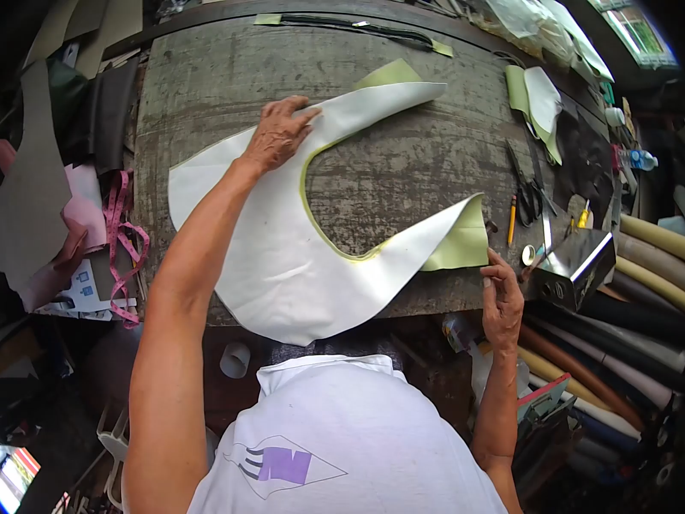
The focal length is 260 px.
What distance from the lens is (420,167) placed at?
1.570 feet

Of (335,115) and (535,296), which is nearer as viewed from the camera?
(335,115)

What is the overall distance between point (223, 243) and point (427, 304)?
42.8cm

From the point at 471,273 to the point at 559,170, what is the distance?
40.7cm

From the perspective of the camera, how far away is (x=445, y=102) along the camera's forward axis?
451mm

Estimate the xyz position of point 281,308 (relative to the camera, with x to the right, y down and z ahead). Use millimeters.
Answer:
(-116, 99, 490)

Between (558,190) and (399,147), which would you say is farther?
(558,190)

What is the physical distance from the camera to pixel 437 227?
46.9 centimetres

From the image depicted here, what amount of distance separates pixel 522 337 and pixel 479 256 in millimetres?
1482

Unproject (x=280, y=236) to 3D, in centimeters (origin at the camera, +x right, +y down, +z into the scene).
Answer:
(-10.9, -3.6, 45.9)

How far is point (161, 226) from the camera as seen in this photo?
0.415m

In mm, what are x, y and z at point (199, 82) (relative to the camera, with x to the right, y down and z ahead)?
(-265, -338, 365)

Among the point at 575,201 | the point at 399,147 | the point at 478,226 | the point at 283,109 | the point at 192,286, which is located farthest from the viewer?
the point at 575,201

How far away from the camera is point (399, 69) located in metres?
0.405

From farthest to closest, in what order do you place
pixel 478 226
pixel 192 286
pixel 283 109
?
pixel 478 226, pixel 283 109, pixel 192 286

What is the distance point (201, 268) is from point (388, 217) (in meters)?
0.343

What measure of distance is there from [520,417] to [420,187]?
115.4 cm

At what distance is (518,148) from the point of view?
1.644 ft

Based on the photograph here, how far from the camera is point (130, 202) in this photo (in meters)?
0.395

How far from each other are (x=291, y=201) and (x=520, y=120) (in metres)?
0.590

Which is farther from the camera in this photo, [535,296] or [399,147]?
[535,296]

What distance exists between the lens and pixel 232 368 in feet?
3.820

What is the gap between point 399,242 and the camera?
18.76 inches
